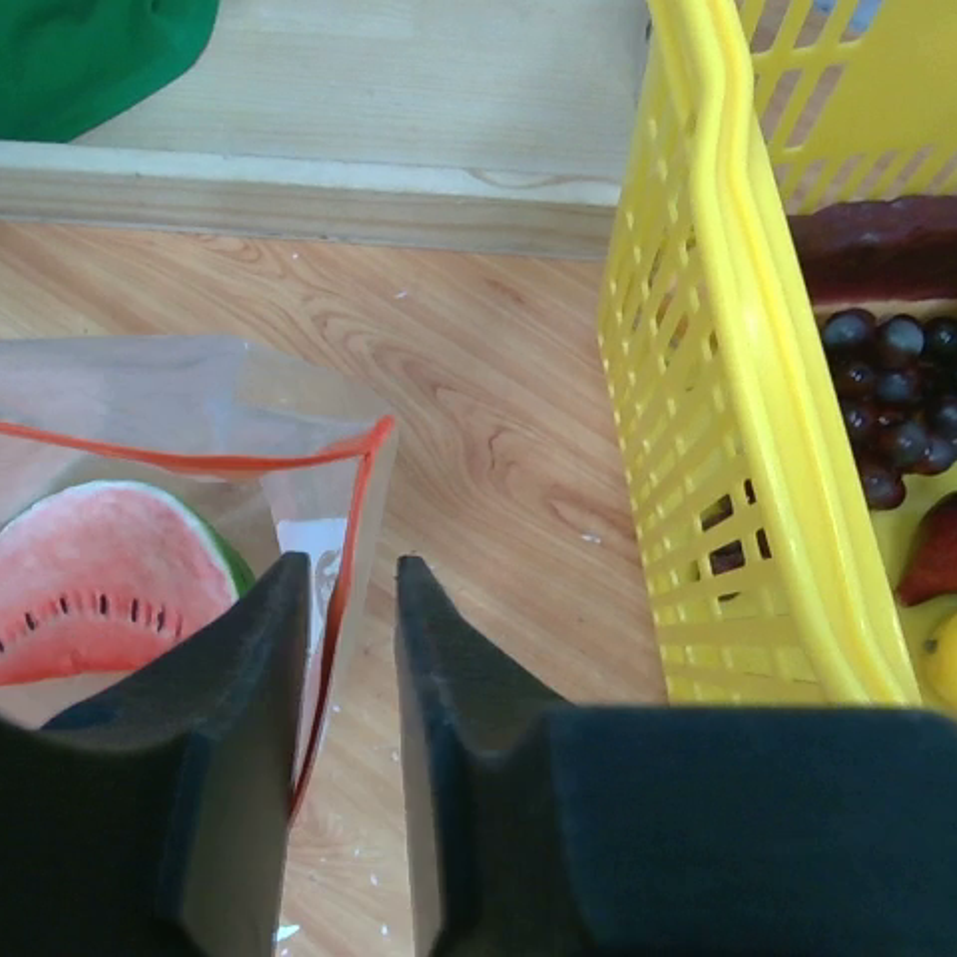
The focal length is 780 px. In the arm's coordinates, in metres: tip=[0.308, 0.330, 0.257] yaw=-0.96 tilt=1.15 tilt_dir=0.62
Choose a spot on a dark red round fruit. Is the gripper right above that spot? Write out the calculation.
Dark red round fruit: pixel (880, 479)
Going straight down, the gripper lands at: (385, 653)
Offset right in the picture ≈ 0.220 m
Offset up in the picture ≈ 0.070 m
Picture right, in the arm's axes = (cos(yaw), sin(yaw)) = (cos(-0.96), sin(-0.96)) = (0.574, -0.819)
Picture up, in the arm's axes = (-sin(yaw), cos(yaw)) = (0.819, 0.574)
Move = offset right × picture right + offset up × picture up = 0.220 × (0.574, -0.819) + 0.070 × (0.819, 0.574) = (0.184, -0.140) m
New position = tip + move = (0.308, 0.330) + (0.184, -0.140) = (0.492, 0.190) m
Distance to move = √(0.184² + (-0.140)²) = 0.231 m
Lined up (within 0.02 m)? 0.231 ≥ 0.02, so no
